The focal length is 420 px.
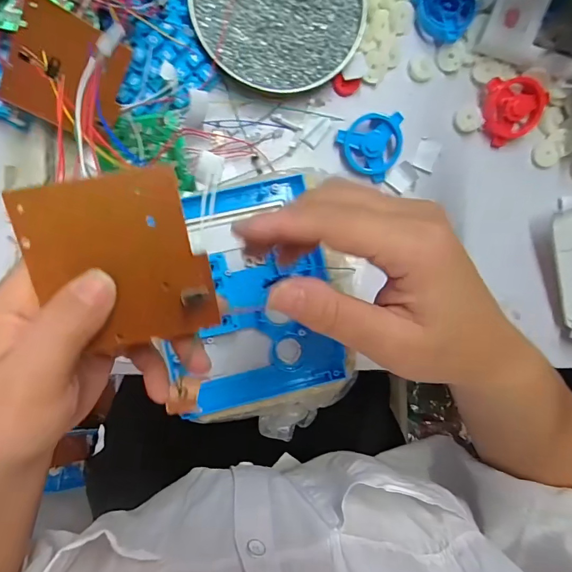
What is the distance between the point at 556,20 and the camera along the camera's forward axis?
38.1 cm

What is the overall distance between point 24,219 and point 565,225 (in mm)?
404

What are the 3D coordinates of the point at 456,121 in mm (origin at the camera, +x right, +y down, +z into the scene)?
(151, -145, 384)

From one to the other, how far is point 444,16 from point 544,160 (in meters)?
0.153

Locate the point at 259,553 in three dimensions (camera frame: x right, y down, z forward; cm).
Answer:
(-1.6, 15.8, 24.1)

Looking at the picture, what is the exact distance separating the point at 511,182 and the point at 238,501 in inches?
14.13

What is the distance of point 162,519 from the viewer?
27.5 cm

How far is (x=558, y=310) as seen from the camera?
0.390 meters

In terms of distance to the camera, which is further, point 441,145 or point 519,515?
point 441,145

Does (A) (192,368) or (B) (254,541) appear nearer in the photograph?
(A) (192,368)

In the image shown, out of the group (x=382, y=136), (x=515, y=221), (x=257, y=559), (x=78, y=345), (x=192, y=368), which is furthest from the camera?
(x=515, y=221)

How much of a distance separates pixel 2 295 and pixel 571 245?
1.366 ft

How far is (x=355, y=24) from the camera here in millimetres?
350

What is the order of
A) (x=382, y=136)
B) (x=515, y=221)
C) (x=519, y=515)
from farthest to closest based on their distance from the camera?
(x=515, y=221) → (x=382, y=136) → (x=519, y=515)

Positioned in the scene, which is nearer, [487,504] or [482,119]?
[487,504]

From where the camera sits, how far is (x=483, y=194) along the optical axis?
39.3cm

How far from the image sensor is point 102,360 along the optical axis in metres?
0.230

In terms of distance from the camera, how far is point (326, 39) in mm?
353

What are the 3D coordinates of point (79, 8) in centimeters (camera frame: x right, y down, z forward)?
(-13.8, -18.5, 28.4)

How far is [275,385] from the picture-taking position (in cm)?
33.1

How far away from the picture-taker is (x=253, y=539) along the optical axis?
247 millimetres

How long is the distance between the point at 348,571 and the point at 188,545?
0.315 feet

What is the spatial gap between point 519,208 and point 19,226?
0.401m
